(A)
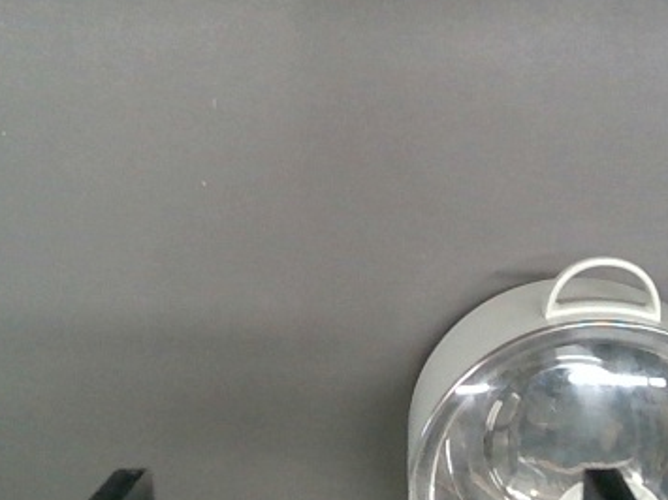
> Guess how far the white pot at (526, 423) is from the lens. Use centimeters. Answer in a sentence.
The depth is 55.3 cm.
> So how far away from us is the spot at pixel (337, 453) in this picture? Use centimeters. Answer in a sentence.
It's 60.2 cm away.
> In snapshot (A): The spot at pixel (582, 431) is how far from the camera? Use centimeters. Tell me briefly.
Estimated at 55.2 cm.
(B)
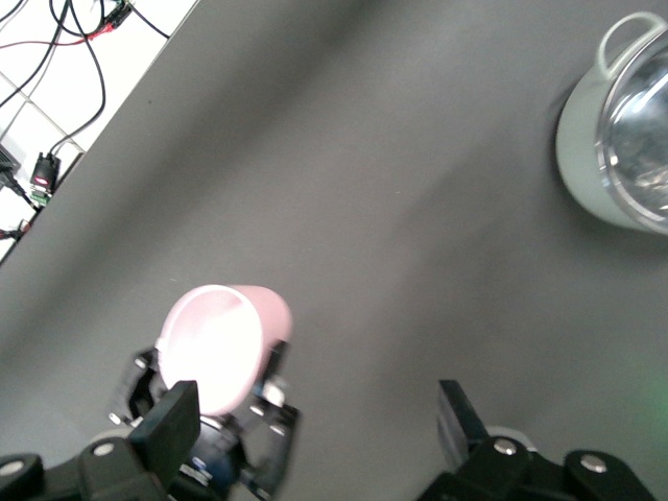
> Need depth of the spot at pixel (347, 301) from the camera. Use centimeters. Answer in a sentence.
I'd estimate 65.1 cm.
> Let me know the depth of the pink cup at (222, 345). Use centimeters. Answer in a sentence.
I'd estimate 34.7 cm.
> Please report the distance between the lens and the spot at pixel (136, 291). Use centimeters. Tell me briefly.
Roughly 69.6 cm from the viewpoint.
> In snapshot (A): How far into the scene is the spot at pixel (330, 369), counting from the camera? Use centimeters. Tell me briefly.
Maybe 59.1 cm.
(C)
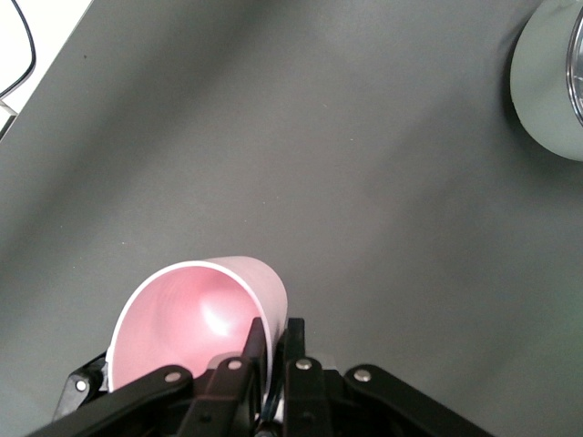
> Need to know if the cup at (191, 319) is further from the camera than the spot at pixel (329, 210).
no
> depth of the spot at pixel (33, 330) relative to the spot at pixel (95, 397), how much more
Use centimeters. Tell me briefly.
Something like 45.7 cm.
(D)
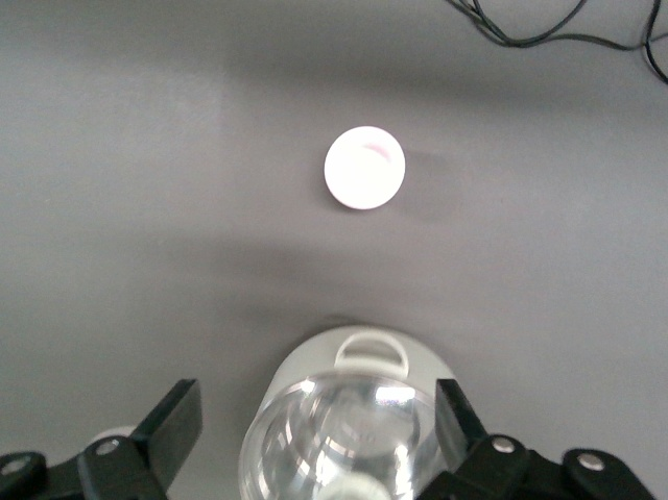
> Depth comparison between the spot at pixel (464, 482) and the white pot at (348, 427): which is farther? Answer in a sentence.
I think the white pot at (348, 427).
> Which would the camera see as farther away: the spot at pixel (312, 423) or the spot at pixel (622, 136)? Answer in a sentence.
The spot at pixel (312, 423) is the farther one.
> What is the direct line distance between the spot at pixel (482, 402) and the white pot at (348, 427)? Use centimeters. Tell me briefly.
Close to 17.2 cm.
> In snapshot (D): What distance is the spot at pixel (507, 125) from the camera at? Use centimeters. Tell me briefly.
About 44.5 cm.
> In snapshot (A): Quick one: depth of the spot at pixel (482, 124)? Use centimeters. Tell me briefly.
Roughly 54.5 cm.
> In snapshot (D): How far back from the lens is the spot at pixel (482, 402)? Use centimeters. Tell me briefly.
Estimated at 50.9 cm.
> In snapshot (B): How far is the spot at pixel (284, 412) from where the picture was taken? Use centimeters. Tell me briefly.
Approximately 32.8 cm.
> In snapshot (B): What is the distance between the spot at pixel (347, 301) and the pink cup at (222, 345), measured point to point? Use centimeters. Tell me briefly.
Around 32.5 cm, point to point.
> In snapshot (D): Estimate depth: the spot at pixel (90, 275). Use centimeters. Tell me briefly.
Around 54.0 cm.
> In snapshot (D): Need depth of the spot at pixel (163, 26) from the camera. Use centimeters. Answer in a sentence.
The spot at pixel (163, 26) sits about 46.7 cm away.
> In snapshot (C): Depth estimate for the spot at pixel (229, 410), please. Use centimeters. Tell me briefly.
Roughly 8.9 cm.
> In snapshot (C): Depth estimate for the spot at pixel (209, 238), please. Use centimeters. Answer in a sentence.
Its depth is about 56.7 cm.
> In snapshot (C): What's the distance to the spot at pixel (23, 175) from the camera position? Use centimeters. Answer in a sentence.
The camera is 55.9 cm from the spot at pixel (23, 175).
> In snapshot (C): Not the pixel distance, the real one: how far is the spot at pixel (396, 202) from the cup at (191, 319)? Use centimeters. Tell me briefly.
Approximately 41.1 cm.
